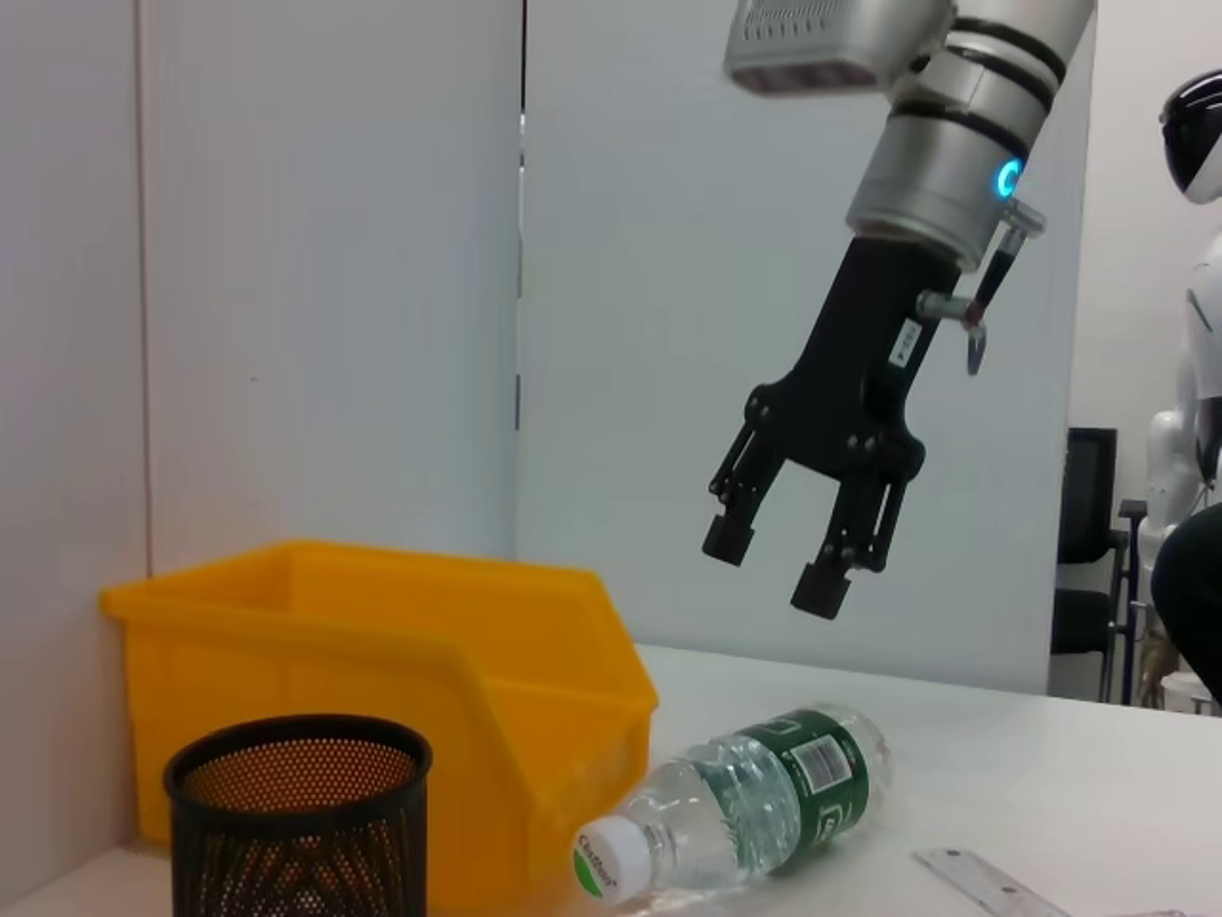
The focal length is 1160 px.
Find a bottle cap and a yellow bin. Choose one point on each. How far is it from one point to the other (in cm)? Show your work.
Bottle cap: at (613, 858), depth ≈ 45.5 cm
Yellow bin: at (506, 660), depth ≈ 58.7 cm
Offset across the image ≈ 7.5 cm
Depth offset = 58.7 − 45.5 = 13.2 cm
Distance = √(offset across the image² + depth offset²) = √(7.5² + 13.2²) = 15.2 cm
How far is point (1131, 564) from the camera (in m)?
2.59
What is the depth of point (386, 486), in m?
0.74
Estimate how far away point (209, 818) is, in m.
0.33
